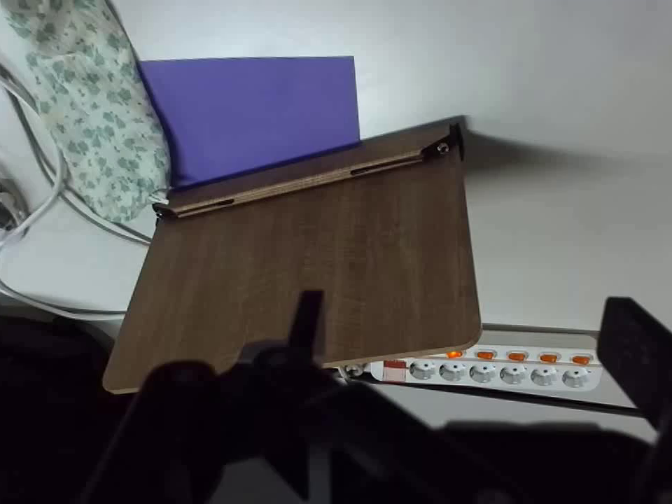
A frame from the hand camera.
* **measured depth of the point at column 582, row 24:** 504 millimeters
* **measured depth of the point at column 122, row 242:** 772 millimeters
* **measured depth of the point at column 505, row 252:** 663 millimeters
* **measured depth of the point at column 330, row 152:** 631 millimeters
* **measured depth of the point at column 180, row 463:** 85 millimeters
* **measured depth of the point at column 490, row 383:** 755 millimeters
